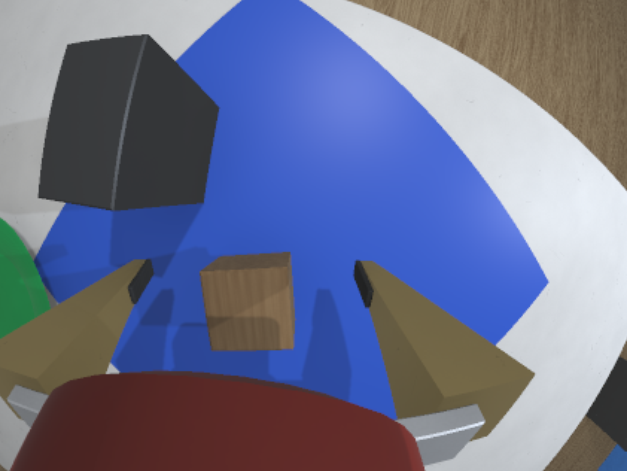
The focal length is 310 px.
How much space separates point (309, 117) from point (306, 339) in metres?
0.14

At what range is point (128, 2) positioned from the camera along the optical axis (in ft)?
0.53

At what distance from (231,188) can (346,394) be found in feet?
0.53

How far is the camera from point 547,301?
20.2 cm

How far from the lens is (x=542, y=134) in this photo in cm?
18.6

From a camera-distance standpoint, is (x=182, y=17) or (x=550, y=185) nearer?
(x=182, y=17)

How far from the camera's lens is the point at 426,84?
0.588ft

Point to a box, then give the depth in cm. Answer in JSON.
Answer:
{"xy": [127, 128], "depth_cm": 8.2}

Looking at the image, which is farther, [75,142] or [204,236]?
[204,236]

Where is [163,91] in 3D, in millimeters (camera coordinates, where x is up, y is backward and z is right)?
(55, -100, -56)

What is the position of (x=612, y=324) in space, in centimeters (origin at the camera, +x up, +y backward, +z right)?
(-8.9, -21.2, 31.7)

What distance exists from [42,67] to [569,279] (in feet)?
1.56

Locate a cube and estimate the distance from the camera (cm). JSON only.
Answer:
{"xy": [249, 301], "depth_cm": 14.6}

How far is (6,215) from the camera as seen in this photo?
0.17m

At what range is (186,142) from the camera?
0.444ft

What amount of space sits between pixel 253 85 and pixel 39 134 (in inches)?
7.07

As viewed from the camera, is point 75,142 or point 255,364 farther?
point 255,364

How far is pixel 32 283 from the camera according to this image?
171 millimetres

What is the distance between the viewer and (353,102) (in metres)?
0.18
